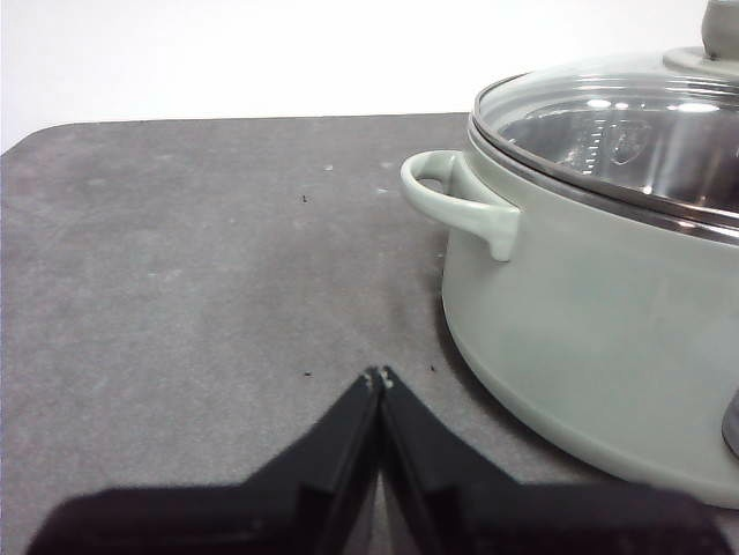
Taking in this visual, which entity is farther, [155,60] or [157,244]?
[155,60]

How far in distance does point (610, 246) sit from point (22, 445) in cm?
28.6

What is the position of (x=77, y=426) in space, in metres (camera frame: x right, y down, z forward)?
(-0.155, 0.076, 0.272)

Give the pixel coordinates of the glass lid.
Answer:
[624, 126]

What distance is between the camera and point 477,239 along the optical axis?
0.240 m

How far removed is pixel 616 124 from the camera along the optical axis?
32.4 centimetres

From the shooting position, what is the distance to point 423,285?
1.258 ft

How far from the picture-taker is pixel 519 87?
30.1 cm

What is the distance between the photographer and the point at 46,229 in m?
0.450

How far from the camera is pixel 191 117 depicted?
721 mm

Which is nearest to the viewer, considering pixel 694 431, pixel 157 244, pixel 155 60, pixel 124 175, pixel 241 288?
pixel 694 431

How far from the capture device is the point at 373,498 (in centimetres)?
13.7

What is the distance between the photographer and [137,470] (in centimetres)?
25.1

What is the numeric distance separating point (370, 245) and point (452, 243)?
15.4cm

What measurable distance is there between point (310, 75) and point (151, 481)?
59.5 centimetres

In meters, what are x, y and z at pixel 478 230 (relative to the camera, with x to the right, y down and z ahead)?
(0.041, -0.020, 0.215)

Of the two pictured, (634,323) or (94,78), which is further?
(94,78)

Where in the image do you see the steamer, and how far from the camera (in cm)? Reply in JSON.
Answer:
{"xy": [601, 323], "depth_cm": 19.9}

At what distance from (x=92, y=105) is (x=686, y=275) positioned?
74.5 centimetres
